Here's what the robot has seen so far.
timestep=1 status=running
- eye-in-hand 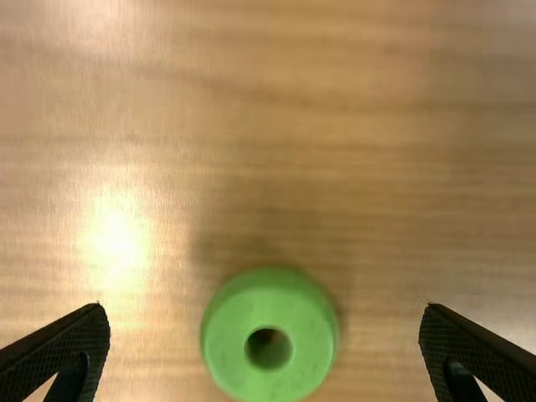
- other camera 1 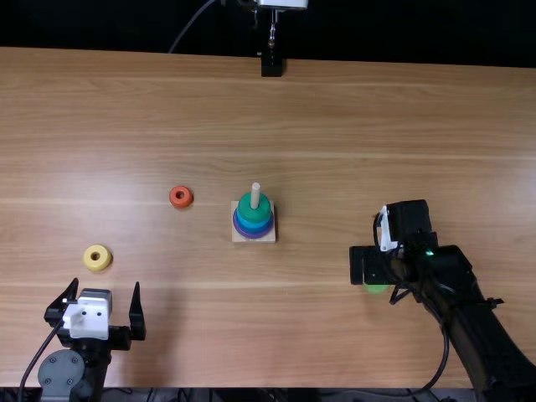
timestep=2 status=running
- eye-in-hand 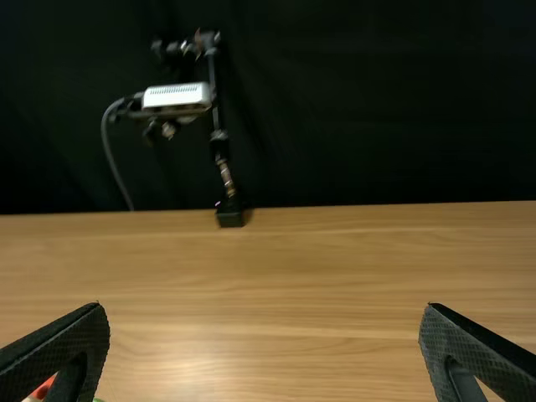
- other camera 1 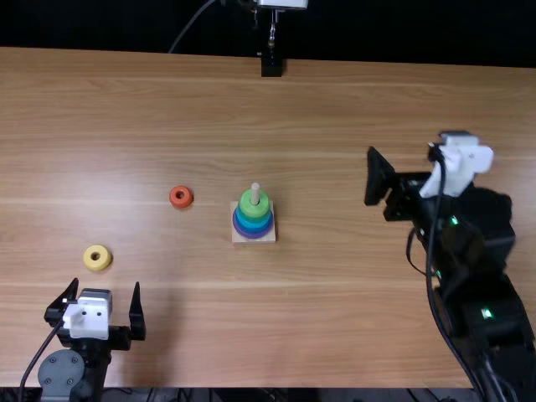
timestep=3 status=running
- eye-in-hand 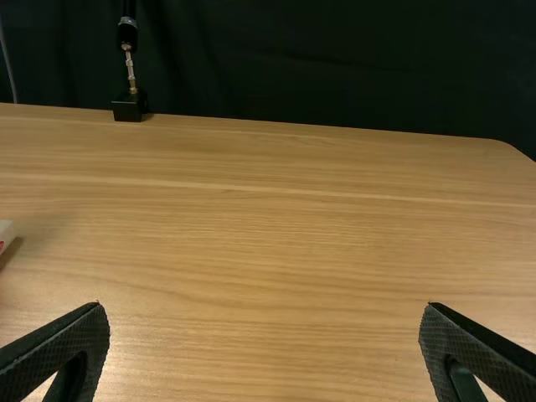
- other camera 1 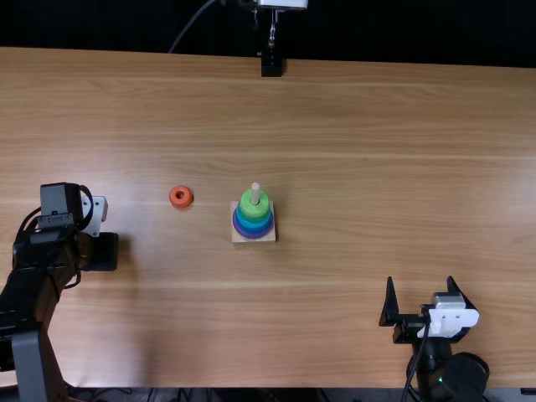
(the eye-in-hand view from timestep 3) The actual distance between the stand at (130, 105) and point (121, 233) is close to 30.3cm.
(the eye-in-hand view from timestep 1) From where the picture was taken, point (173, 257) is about 13.3cm away.
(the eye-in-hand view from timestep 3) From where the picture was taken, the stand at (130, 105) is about 55.0cm away.
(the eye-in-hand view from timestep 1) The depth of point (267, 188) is 12.7cm.
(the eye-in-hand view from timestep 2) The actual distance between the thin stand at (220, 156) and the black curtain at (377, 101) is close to 28.1cm.
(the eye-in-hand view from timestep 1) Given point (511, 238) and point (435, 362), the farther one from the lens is point (511, 238).
